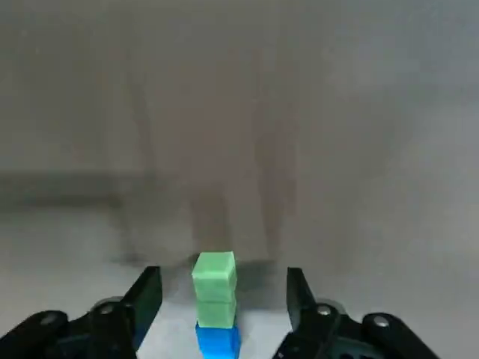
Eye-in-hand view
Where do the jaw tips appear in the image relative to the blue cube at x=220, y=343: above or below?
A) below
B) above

B

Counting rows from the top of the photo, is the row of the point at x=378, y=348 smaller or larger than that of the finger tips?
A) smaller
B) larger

B

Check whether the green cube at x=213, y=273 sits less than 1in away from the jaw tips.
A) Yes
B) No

A

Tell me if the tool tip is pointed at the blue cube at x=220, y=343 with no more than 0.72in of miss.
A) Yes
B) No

B

